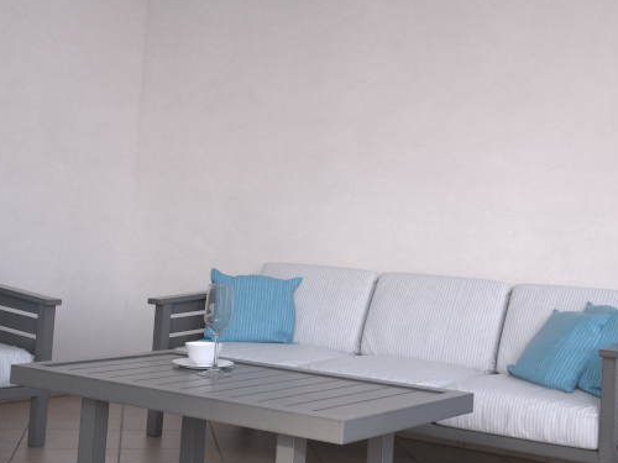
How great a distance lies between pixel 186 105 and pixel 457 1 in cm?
171

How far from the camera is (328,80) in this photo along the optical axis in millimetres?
5421

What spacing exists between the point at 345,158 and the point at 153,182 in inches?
49.9

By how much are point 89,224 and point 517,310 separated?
8.18 ft

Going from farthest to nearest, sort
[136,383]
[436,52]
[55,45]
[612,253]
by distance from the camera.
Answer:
1. [55,45]
2. [436,52]
3. [612,253]
4. [136,383]

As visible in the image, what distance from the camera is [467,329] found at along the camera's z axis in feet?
15.1

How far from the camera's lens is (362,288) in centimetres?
501

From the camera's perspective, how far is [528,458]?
15.5 feet

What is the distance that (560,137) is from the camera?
4673mm

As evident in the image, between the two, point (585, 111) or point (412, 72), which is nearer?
point (585, 111)

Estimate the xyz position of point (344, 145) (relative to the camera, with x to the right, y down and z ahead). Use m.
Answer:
(0.17, -0.42, 5.35)

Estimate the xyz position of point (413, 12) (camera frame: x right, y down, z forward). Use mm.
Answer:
(494, -1039, 5135)

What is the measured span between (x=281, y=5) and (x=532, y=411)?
8.79ft

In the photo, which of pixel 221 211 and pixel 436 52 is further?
pixel 221 211

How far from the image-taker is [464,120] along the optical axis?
16.3 feet

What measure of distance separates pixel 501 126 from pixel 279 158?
125 cm

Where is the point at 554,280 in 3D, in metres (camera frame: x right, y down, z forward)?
(1.06, 0.22, 4.68)

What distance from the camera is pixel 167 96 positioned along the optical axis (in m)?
6.05

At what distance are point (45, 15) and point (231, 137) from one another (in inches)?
43.8

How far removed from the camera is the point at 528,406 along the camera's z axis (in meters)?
3.86

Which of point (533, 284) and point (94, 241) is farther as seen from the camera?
point (94, 241)

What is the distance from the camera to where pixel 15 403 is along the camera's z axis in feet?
18.4

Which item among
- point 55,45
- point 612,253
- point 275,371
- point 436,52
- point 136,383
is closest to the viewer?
point 136,383
